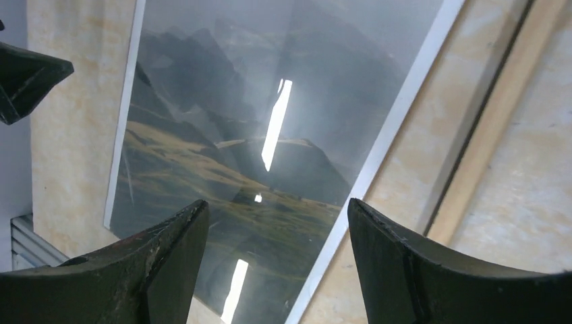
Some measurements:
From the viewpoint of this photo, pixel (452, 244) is 23.0 cm away.
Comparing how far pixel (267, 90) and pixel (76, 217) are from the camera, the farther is pixel (76, 217).
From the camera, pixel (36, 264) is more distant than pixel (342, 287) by 25.1 cm.
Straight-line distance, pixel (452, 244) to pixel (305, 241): 12.5 cm.
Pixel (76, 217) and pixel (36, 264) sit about 18.9 cm from each other.
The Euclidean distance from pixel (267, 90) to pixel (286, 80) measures 2.1 cm.
